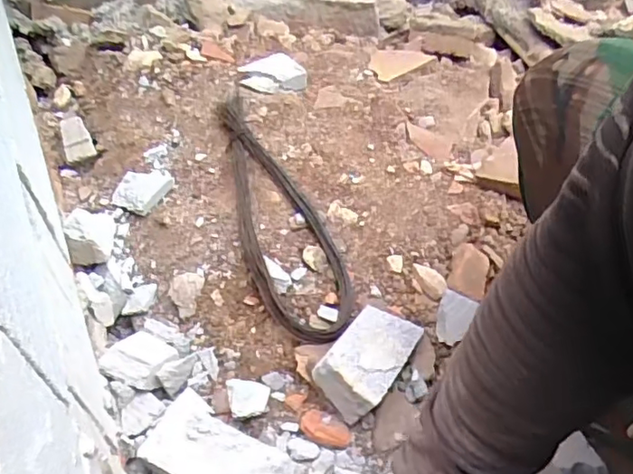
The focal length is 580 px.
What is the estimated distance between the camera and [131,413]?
0.715 metres

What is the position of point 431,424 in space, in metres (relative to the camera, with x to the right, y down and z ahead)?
(0.086, 0.140, 0.435)

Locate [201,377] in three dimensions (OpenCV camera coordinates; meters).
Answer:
(-0.148, 0.180, 0.748)

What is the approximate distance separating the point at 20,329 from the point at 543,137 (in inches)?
16.48

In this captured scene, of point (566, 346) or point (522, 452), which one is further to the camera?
point (522, 452)

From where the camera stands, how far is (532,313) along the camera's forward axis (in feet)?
1.202

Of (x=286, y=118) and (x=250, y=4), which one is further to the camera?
(x=250, y=4)

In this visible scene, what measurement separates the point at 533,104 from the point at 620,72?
0.219 feet

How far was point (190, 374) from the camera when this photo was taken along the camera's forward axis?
0.737 metres

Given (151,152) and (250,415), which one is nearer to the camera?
(250,415)

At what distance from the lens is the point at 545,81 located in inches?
19.06

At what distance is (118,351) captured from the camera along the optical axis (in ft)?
2.436

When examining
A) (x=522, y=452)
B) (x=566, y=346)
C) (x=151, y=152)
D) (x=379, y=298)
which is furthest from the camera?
(x=151, y=152)

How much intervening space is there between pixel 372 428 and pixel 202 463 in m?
0.191

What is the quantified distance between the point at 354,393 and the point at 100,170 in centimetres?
56.7

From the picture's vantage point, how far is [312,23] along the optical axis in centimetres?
112.0

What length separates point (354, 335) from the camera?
668 mm

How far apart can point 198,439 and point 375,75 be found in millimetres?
697

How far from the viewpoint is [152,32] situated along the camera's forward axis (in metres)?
1.070

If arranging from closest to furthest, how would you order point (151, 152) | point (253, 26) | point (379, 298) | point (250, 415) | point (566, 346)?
point (566, 346) → point (250, 415) → point (379, 298) → point (151, 152) → point (253, 26)

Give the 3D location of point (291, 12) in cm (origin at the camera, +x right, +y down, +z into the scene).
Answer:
(-4.7, -42.6, 110.7)

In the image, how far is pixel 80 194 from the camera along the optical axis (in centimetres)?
92.5

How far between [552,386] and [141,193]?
662 mm
